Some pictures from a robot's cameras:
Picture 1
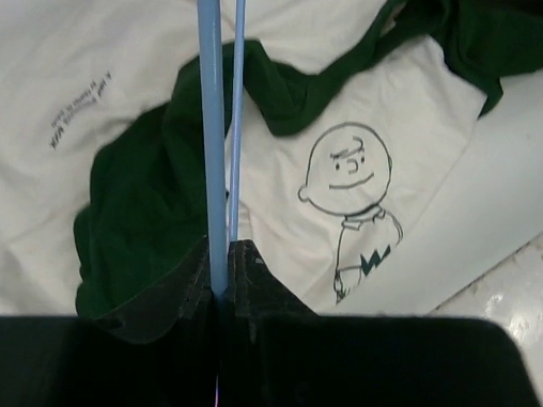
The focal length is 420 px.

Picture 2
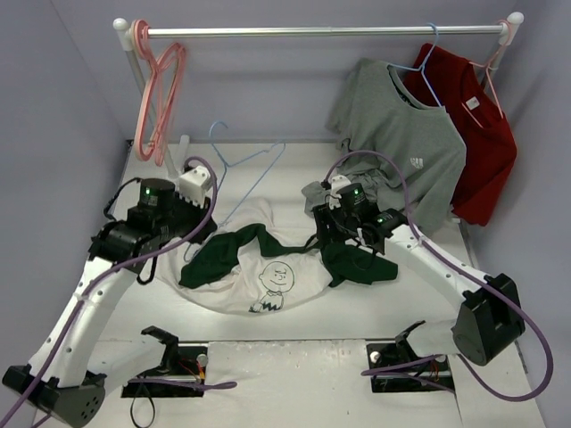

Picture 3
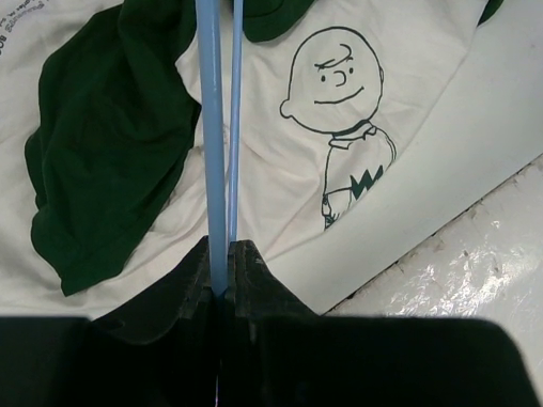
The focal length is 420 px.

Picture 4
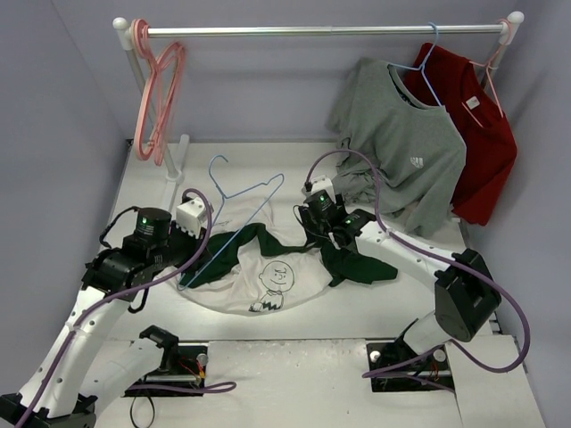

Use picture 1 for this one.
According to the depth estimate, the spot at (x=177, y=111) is thirty-two centimetres from the camera.
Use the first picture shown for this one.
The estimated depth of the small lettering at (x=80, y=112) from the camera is thirty-seven centimetres.
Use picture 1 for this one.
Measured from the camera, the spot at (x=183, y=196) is thirty-five centimetres away.
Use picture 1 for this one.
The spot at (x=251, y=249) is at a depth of thirteen centimetres.
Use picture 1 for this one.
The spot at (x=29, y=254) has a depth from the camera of thirty-six centimetres.
